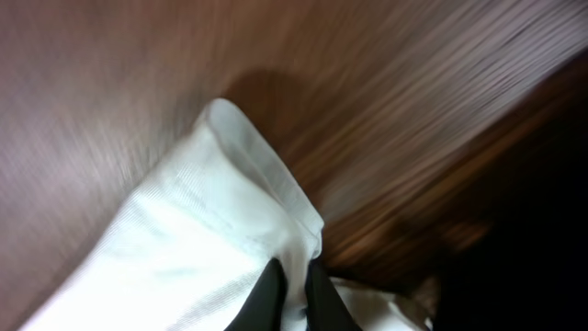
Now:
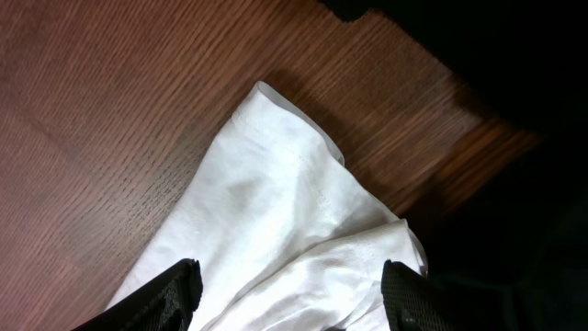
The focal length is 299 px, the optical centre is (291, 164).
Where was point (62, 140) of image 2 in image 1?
out of view
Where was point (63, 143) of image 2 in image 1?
out of view
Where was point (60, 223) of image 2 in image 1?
out of view
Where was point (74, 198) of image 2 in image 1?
out of view
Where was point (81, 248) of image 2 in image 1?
out of view
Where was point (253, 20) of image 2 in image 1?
out of view
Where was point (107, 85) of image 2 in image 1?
out of view
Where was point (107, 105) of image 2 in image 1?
out of view
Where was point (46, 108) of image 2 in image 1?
out of view
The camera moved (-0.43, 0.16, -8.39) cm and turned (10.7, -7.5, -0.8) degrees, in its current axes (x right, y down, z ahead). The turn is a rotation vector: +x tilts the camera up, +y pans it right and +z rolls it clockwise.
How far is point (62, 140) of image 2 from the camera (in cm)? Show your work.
In image 1: out of view, so can't triangulate
Depth ≈ 18.9 cm
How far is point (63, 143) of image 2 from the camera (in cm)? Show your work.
In image 1: out of view, so can't triangulate
Depth ≈ 19.0 cm
